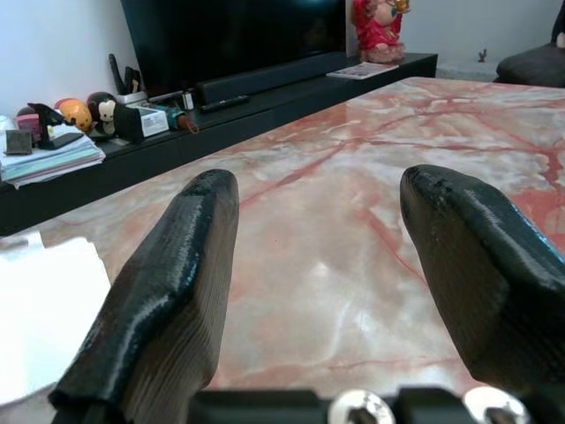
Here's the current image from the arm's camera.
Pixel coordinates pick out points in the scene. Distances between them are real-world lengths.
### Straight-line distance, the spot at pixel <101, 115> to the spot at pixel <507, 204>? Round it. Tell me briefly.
Straight line: 129 cm.

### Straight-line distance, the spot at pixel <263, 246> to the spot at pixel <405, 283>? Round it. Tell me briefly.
Straight line: 12 cm.

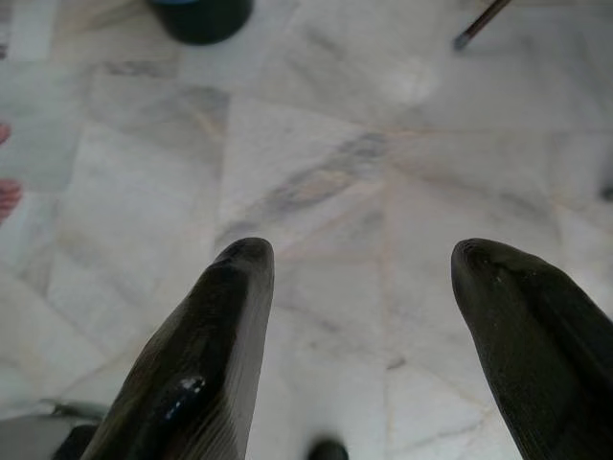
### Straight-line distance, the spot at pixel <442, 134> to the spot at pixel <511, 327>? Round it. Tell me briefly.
Straight line: 80 cm.

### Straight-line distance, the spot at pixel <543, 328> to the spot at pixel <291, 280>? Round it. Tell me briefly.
Straight line: 65 cm.

